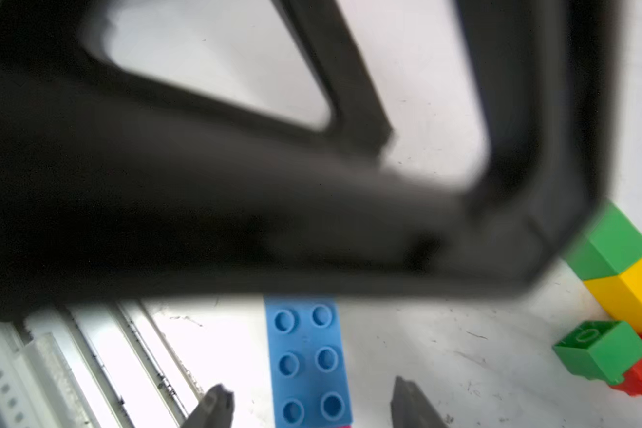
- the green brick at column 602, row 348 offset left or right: right by 0.174 meters
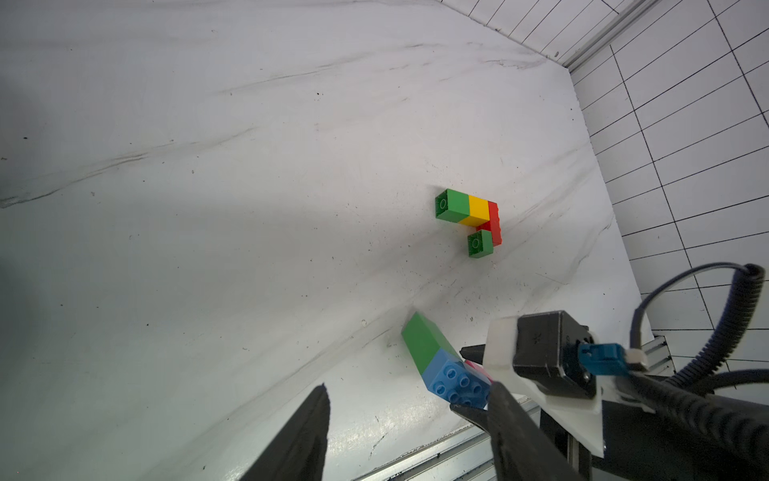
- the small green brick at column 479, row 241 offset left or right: right by 0.119 meters
